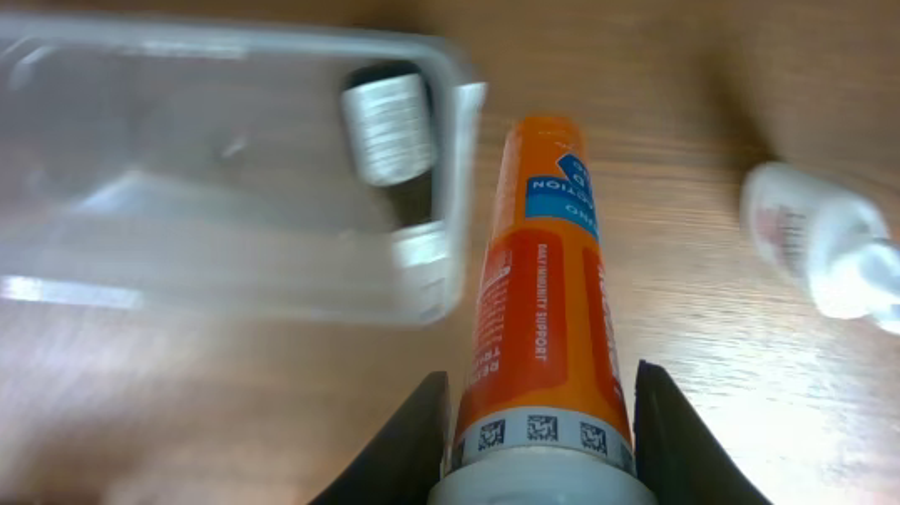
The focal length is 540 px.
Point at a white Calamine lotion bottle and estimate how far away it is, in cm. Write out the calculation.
Position in the image: (813, 223)
Opposite edges: (810, 295), (880, 214)
Apparent size = √((880 − 810)² + (295 − 214)²) = 107 px
Actual size ≈ 4.7 cm
Depth = focal length × actual size ÷ apparent size = 540 × 4.7 ÷ 107 = 23.7 cm
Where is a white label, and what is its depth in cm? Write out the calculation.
Position in the image: (385, 111)
Opposite edges: (380, 80), (400, 182)
Apparent size = √((400 − 380)² + (182 − 80)²) = 104 px
Actual size ≈ 5.6 cm
Depth = focal length × actual size ÷ apparent size = 540 × 5.6 ÷ 104 = 29.1 cm
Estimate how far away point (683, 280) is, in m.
0.351
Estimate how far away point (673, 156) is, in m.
0.332
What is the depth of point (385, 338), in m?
0.374
